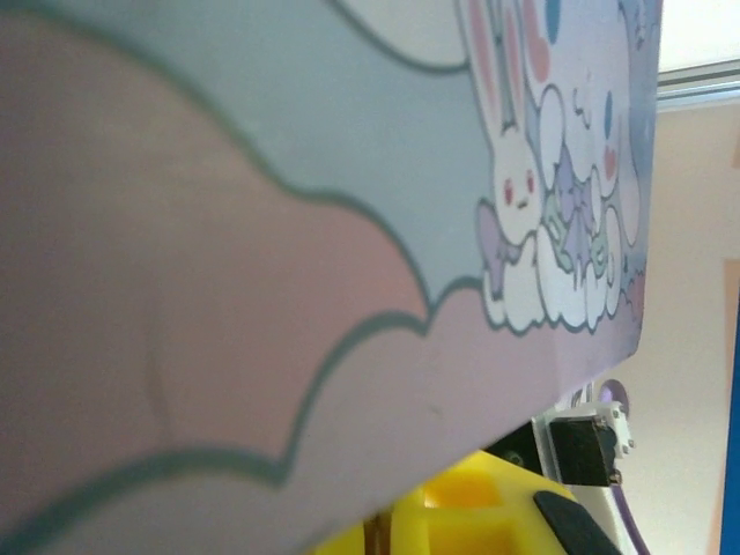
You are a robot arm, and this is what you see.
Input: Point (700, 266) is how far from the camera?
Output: approx. 56 cm
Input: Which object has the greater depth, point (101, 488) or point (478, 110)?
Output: point (478, 110)
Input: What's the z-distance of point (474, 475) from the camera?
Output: approx. 7 cm
